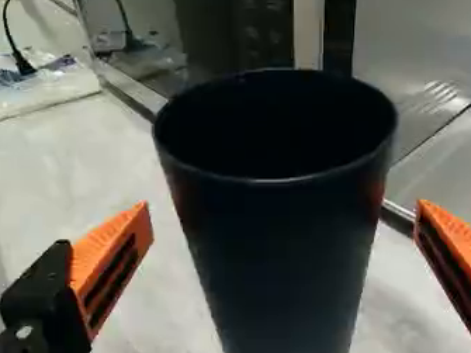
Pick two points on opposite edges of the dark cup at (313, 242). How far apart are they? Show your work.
Actual size ≈ 13.7 cm
Edge pixels: (256, 71), (348, 347)
Apparent size = √((348 − 256)² + (347 − 71)²) = 291 px
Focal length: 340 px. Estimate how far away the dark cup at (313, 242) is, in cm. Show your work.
Distance from the camera = focal length × actual size / apparent size = 340 × 13.7 / 291 = 16.0 cm
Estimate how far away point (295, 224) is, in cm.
9.5
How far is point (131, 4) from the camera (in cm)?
36.5
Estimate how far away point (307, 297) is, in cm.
11.6
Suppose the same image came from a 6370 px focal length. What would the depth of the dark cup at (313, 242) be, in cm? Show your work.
Distance from the camera = focal length × actual size / apparent size = 6370 × 13.7 / 291 = 299.9 cm
